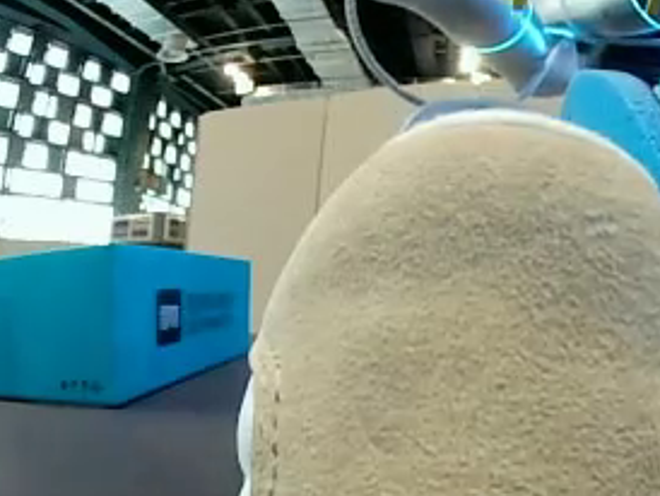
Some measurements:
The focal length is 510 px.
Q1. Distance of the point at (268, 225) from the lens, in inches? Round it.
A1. 107 inches

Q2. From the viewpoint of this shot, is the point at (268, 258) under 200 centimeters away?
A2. no

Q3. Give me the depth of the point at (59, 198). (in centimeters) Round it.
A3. 545 centimeters

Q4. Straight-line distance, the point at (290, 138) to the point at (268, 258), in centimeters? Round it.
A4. 64 centimeters

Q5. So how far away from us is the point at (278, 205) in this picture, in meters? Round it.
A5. 2.70 meters

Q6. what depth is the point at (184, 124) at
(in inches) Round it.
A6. 251 inches

